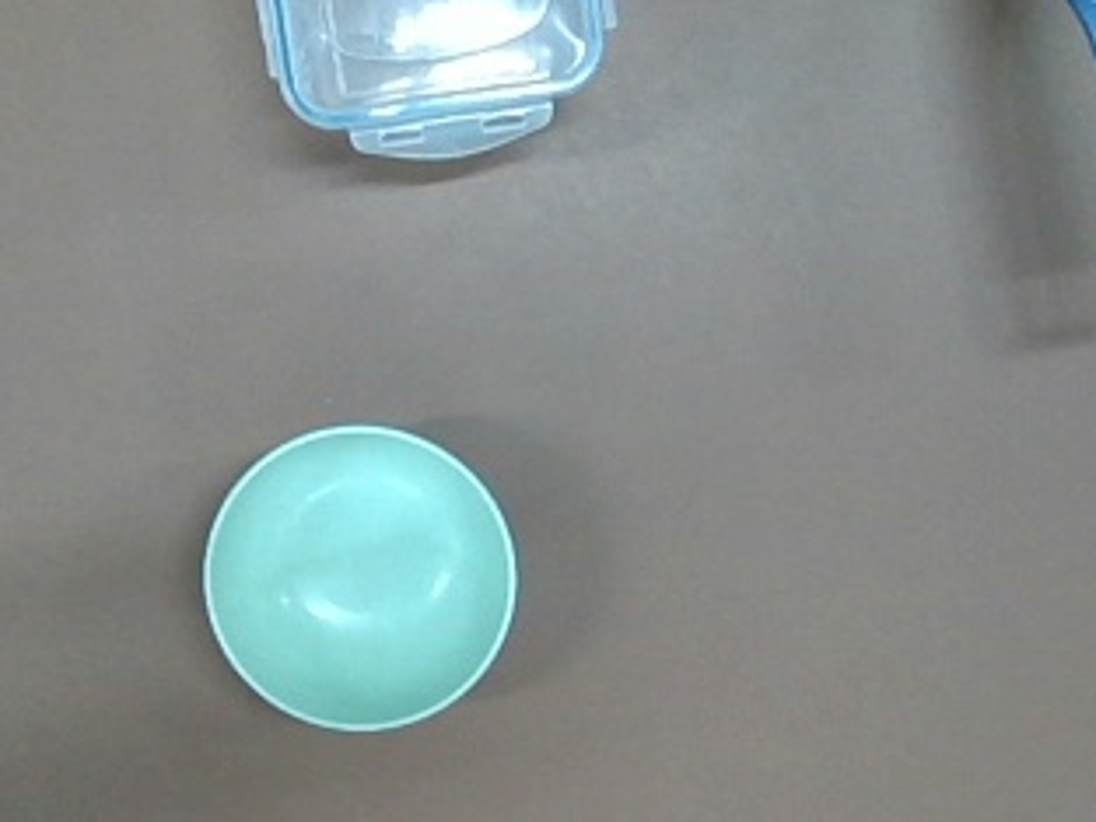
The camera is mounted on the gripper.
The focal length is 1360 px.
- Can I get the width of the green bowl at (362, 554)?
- Roughly 0.139 m
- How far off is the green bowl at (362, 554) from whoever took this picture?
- Roughly 0.626 m
